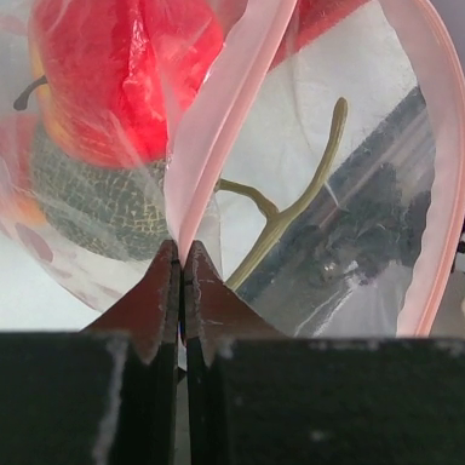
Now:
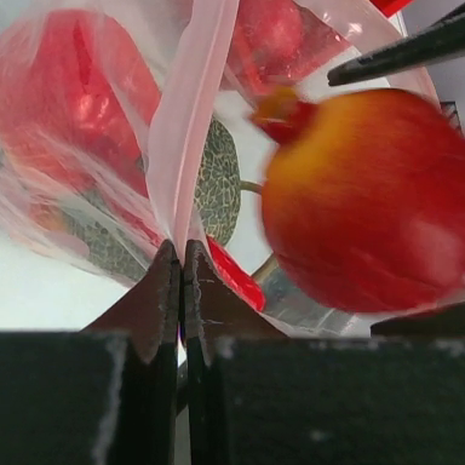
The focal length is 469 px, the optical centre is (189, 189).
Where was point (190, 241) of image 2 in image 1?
moved
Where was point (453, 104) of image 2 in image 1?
hidden
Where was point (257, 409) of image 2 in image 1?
on the gripper
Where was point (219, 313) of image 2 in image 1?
on the gripper
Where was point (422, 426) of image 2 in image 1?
on the gripper
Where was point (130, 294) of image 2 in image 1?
on the gripper
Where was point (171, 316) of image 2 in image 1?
on the gripper
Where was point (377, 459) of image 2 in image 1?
on the gripper
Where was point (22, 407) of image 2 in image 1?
on the gripper
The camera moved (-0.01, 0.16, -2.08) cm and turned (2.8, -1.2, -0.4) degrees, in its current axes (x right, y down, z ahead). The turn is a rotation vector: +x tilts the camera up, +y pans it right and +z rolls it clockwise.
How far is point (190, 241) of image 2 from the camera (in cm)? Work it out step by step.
In image 1: it moved, so can't triangulate
Depth ~ 13.8 cm
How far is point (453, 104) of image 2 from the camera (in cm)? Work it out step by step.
In image 1: hidden, so can't triangulate
Depth ~ 80.3 cm
